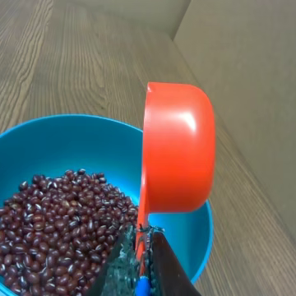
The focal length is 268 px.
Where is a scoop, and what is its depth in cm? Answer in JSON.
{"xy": [175, 148], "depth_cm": 10.1}
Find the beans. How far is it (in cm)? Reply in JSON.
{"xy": [52, 222], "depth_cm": 20.2}
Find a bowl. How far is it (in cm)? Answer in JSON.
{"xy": [52, 141], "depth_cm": 23.3}
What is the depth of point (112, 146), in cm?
25.6
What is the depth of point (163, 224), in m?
0.240
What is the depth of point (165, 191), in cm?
10.5
